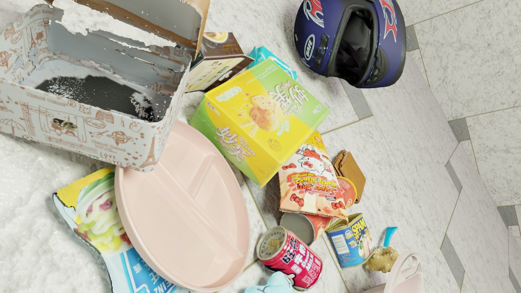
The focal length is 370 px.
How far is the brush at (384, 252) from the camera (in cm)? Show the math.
Edge pixels: (397, 227), (371, 270)
Physical span across the line of sight ≈ 12.0 cm
Span in the image = √((397 − 371)² + (270 − 227)²) = 50 px
Distance = focal length × physical span ÷ span in the image = 370 × 12.0 ÷ 50 = 88.8 cm
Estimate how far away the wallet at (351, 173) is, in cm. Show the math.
Edge pixels: (337, 155), (361, 196)
Physical span across the line of sight ≈ 11.7 cm
Span in the image = √((361 − 337)² + (196 − 155)²) = 48 px
Distance = focal length × physical span ÷ span in the image = 370 × 11.7 ÷ 48 = 90.2 cm
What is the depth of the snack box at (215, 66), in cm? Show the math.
Edge pixels: (191, 62), (251, 62)
Physical span across the line of sight ≈ 9.3 cm
Span in the image = 251 − 191 = 60 px
Distance = focal length × physical span ÷ span in the image = 370 × 9.3 ÷ 60 = 57.4 cm
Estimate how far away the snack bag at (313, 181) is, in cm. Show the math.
Edge pixels: (315, 131), (315, 214)
Physical span across the line of sight ≈ 15.3 cm
Span in the image = 214 − 131 = 83 px
Distance = focal length × physical span ÷ span in the image = 370 × 15.3 ÷ 83 = 68.2 cm
